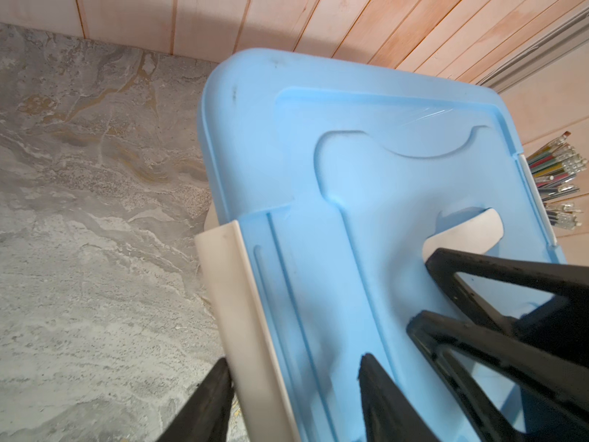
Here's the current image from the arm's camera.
[request] does the surface at 66,386 exceed 0.09 meters in distance from the camera
(yes/no)
[reply] Yes.
[request] The surface at 150,375 or the surface at 115,52, farther from camera?
[reply] The surface at 115,52.
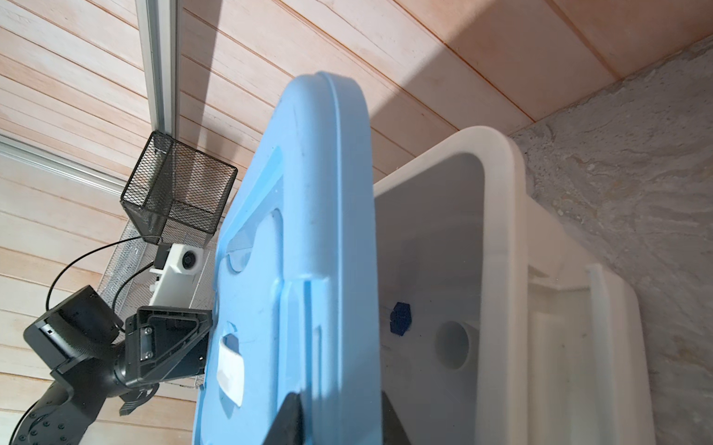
[request] does the surface at 161,272 exceed 0.17 meters in distance from the camera
(yes/no)
[reply] Yes.
[request] The surface at 699,4 or the surface at 600,58, farther from camera?
[reply] The surface at 600,58.
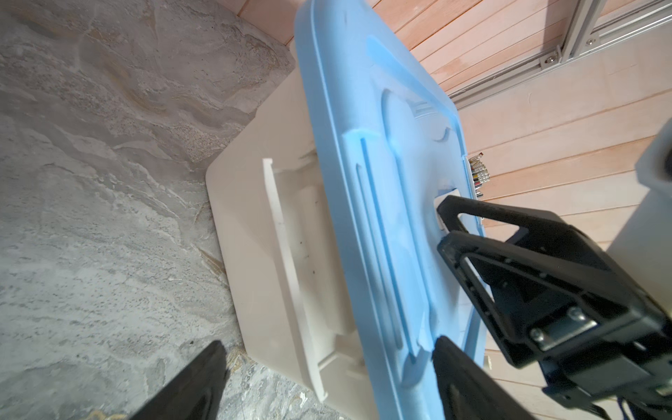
[request] does the surface at 216,107 exceed 0.1 meters in distance from the camera
(yes/no)
[reply] Yes.
[request] The surface at 72,276 or the surface at 428,384, farther from camera?
[reply] The surface at 72,276.
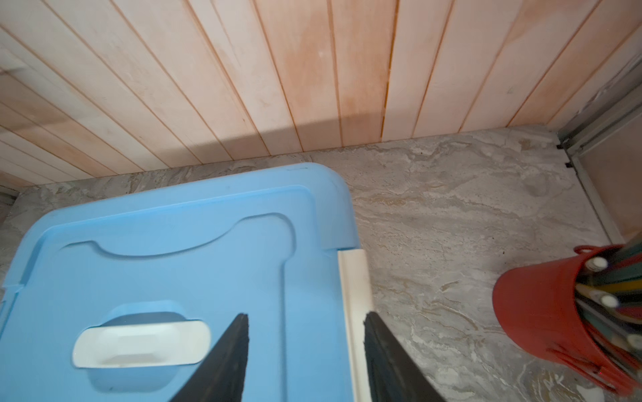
[request] does the surface at 424,338 exceed 0.2 meters in distance from the camera
(yes/no)
[reply] Yes.
[request] The surface at 212,93 or the surface at 340,335, farther from camera?
[reply] The surface at 212,93.
